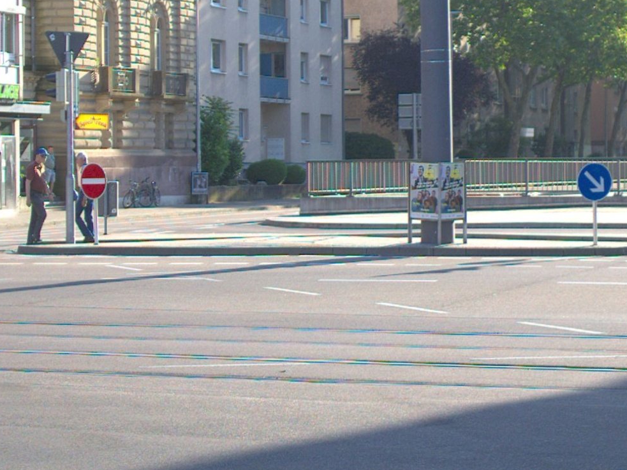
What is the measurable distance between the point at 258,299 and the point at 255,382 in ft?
27.8

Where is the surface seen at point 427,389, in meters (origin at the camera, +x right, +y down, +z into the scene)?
(0.76, 1.03, 14.67)

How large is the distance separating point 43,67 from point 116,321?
5193 centimetres

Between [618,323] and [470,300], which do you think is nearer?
[618,323]

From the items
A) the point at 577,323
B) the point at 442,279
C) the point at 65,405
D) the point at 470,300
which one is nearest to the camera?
the point at 65,405

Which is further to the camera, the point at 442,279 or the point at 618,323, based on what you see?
the point at 442,279

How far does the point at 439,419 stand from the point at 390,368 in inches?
142

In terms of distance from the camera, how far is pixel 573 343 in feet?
61.3

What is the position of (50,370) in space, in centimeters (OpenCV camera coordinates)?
(-195, 100, 1618)

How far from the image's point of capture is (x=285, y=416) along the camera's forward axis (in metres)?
12.8

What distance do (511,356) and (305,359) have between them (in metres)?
1.61

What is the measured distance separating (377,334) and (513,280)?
24.9ft

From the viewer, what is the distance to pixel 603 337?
19.2 m

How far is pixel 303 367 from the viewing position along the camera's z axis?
54.0ft

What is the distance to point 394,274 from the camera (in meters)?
28.2

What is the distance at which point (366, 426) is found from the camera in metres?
12.4

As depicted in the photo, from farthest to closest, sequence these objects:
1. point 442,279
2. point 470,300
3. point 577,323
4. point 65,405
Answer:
point 442,279 > point 470,300 > point 577,323 > point 65,405

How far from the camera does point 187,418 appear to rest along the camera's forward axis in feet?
41.5

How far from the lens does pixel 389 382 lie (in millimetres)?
15309

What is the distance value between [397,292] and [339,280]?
2573 mm

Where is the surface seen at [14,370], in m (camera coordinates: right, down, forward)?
(-2.23, 1.01, 16.24)

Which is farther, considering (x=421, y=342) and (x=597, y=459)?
(x=421, y=342)

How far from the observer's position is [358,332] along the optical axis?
19.9 m
